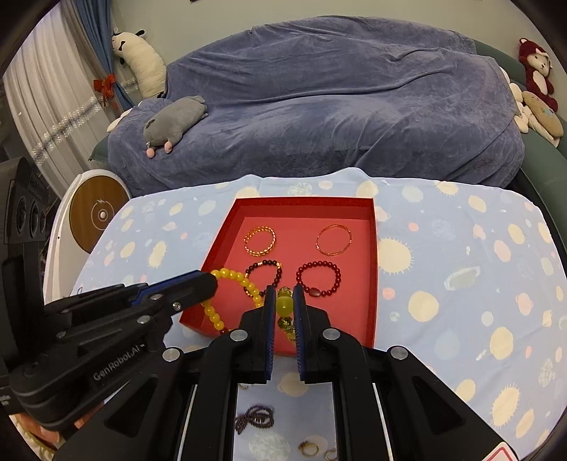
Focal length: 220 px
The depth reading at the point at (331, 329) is 8 cm.
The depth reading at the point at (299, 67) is 90 cm.
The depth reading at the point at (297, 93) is 98 cm.
